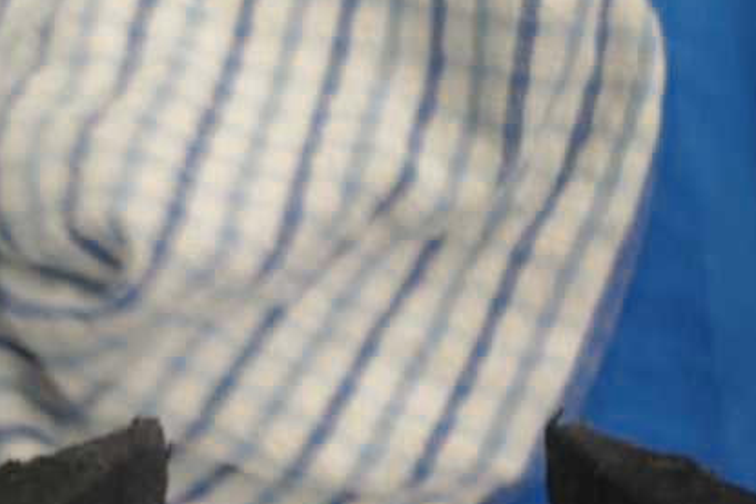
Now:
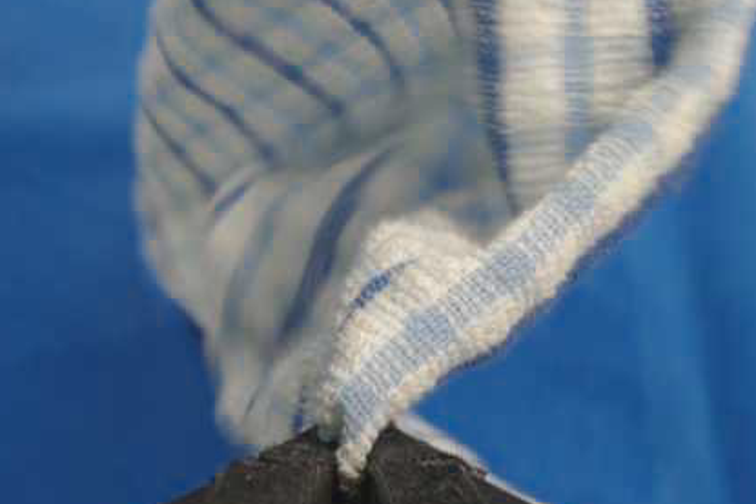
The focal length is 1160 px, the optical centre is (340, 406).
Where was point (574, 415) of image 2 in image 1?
[627, 339]
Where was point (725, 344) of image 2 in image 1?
out of view
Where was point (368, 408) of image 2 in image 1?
moved
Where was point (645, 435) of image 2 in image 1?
[708, 363]
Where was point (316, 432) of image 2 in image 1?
on the gripper
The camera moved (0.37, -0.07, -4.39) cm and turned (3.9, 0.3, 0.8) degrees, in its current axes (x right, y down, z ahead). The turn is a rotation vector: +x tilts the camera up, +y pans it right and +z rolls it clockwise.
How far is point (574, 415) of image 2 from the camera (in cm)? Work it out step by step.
Same point in image 1: (627, 339)
Lens distortion: small
With the camera's turn undone = (627, 339) rotated by (-3.9, -0.3, -0.8) degrees = (620, 414)
Shift in x = 620 - 574 = 46 px
Pixels from centre = 620 - 340 = 280 px
Depth = (focal length × move right - pixels from centre × move ahead) / shift = (1160 × 0.37 - 280 × (-4.39)) / 46 = (429.2 - (-1229.2)) / 46 = 1658.4 / 46 = 36.1 cm
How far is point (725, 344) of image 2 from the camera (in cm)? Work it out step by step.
Same point in image 1: out of view, so can't triangulate
Depth by eye ≈ 37.1 cm
